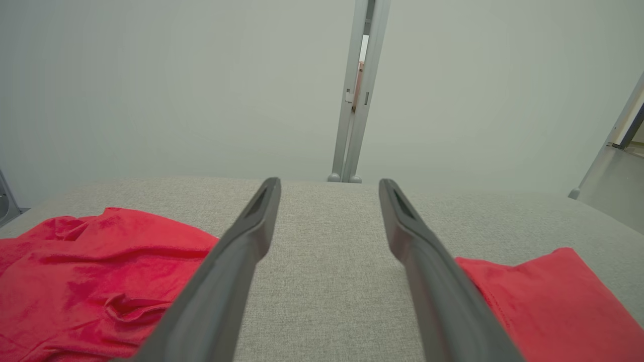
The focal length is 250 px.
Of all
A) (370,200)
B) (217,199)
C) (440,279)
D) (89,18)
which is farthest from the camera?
(89,18)

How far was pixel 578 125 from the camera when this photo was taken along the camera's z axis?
794 mm

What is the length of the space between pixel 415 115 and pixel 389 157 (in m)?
0.148

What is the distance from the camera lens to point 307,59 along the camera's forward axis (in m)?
0.641

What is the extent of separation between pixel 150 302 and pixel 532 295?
12.84 inches

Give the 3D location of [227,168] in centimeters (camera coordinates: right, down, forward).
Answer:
(-28.7, -1.7, 75.3)

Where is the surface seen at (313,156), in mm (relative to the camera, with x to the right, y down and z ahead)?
(-24, -55, 766)

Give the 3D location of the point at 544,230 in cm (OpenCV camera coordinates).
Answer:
(37.2, 9.4, 39.4)

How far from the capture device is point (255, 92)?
664 millimetres

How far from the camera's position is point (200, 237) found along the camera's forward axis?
25.1 cm

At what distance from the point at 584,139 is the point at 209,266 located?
1227mm

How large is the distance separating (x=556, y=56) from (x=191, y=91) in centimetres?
104.1

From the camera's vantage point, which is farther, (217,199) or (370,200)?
(370,200)

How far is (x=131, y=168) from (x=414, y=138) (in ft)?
2.831

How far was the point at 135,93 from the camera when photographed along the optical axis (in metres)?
0.631

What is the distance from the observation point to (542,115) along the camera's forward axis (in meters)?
0.764

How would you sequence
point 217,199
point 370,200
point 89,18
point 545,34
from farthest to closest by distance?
1. point 545,34
2. point 89,18
3. point 370,200
4. point 217,199

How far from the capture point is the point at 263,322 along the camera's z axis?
0.211 metres

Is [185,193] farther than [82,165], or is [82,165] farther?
[82,165]

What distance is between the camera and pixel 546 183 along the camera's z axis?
2.925ft

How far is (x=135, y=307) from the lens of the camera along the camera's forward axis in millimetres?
173

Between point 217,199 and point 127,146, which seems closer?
point 217,199

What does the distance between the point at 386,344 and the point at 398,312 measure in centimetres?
3.4
